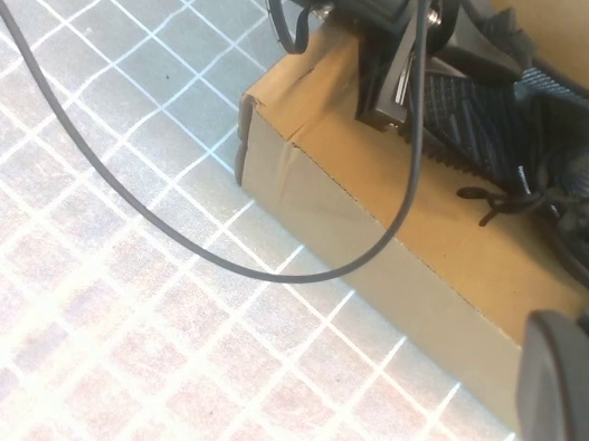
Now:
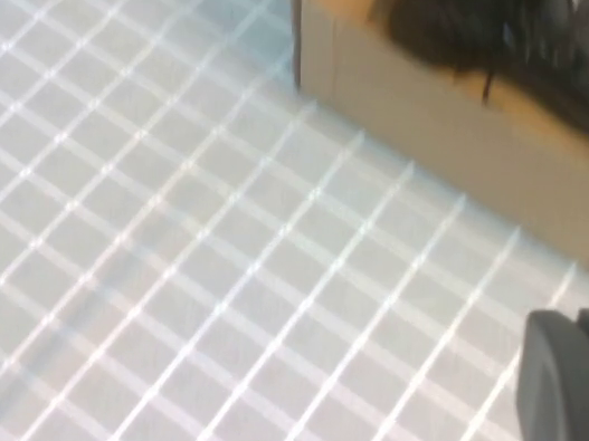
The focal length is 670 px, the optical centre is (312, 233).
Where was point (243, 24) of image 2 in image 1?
[180, 92]
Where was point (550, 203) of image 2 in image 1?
[497, 383]
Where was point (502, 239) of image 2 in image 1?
[440, 394]
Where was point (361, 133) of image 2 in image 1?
[302, 249]
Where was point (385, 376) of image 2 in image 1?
out of view
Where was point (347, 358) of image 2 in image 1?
out of view
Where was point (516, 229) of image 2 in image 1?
[456, 386]
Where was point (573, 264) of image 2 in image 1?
[512, 431]
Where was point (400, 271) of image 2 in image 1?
[322, 422]
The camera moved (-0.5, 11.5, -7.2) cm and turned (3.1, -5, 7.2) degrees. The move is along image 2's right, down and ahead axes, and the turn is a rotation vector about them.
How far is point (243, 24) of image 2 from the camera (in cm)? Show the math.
Same point in image 1: (180, 92)
Lens distortion: small
Corrected for the turn = (180, 92) rotated by (-3.1, 5, -7.2) degrees = (227, 145)
Disparity in y = 145 − 24 = 121 px
Pixels from centre = 145 − 233 = -88 px
Depth = (focal length × move down − pixels from centre × move ahead) / disparity = (670 × 11.5 − (-88) × (-7.2)) / 121 = (7705 − 633.6) / 121 = 7071.4 / 121 = 58.4 cm
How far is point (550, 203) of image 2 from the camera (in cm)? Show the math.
Same point in image 1: (497, 383)
Lens distortion: small
Corrected for the turn = (497, 383) rotated by (-3.1, 5, -7.2) degrees = (585, 397)
Disparity in y = 397 − 203 = 194 px
Pixels from centre = 397 − 233 = 164 px
Depth = (focal length × move down − pixels from centre × move ahead) / disparity = (670 × 11.5 − 164 × (-7.2)) / 194 = (7705 − (-1180.8)) / 194 = 8885.8 / 194 = 45.8 cm
